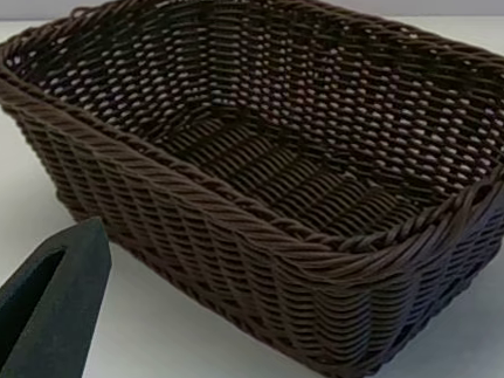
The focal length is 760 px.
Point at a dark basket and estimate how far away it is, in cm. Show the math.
Position in the image: (288, 162)
Endpoints: (156, 272), (336, 7)
Size in the image = √((336 - 156)² + (272 - 7)²) = 320 px
Real size ≈ 19.4 cm
Depth = focal length · real size / size in the image = 760 · 19.4 / 320 = 46.1 cm
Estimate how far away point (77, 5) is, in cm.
71.1
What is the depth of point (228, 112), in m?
0.55
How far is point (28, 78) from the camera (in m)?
0.44
